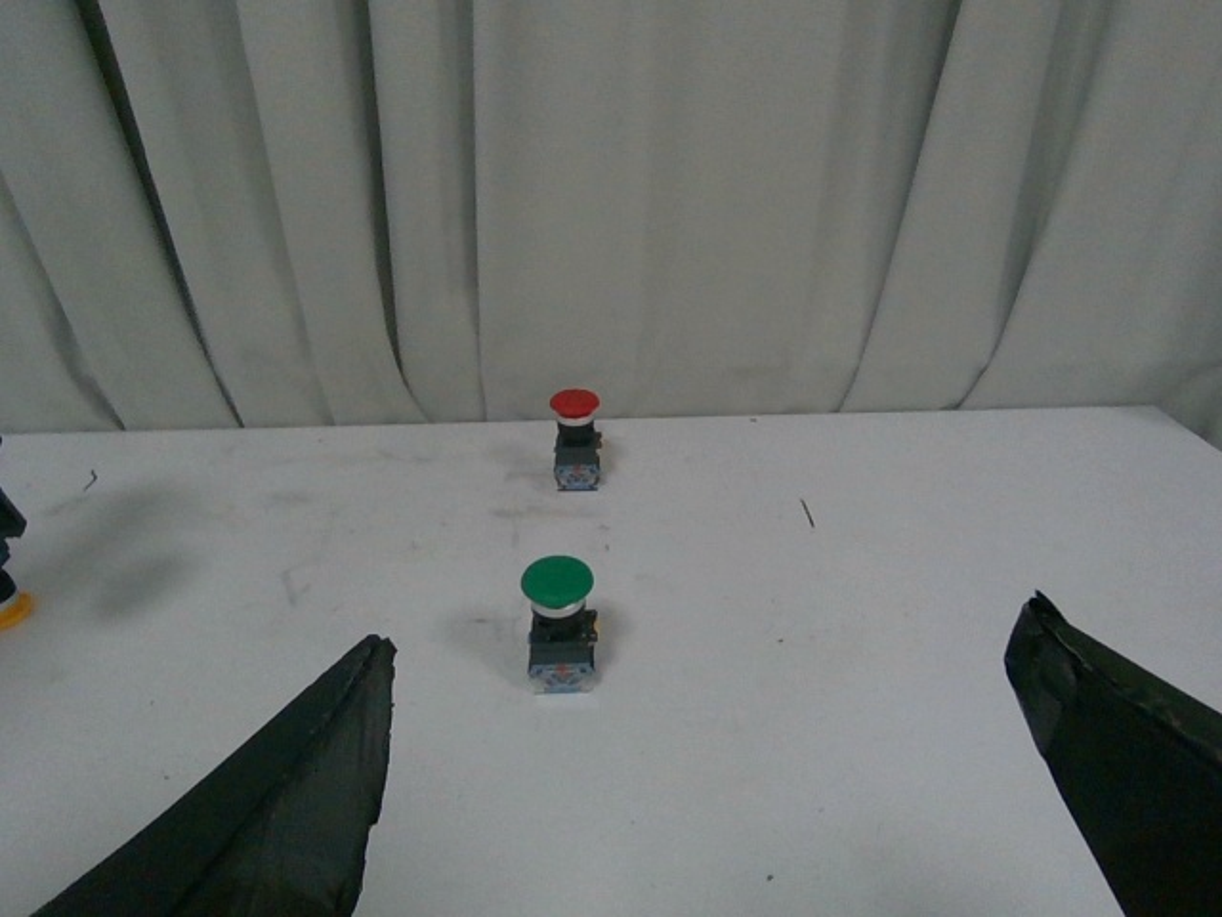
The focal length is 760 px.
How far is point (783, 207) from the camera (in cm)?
59.2
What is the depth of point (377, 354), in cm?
65.0
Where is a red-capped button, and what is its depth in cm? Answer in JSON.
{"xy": [575, 402], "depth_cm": 58.1}
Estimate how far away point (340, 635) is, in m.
0.473
